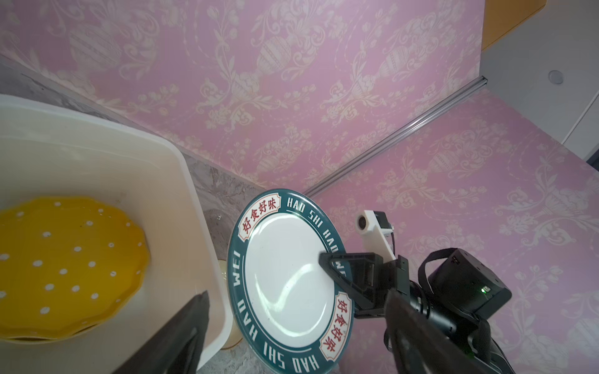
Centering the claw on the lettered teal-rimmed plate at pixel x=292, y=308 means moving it 0.1 inches to the left and 5.0 inches down.
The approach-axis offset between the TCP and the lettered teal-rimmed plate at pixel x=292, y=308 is 3.4 inches.
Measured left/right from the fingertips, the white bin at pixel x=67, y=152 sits 12.3 inches to the left.
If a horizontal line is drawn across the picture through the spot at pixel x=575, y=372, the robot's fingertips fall above it.
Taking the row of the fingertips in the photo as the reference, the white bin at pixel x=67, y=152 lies above it.
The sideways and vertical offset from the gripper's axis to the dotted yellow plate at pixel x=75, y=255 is 13.0 inches to the left and 5.7 inches down.
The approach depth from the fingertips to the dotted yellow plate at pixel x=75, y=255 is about 7.1 inches.
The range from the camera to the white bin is 11.4 inches.
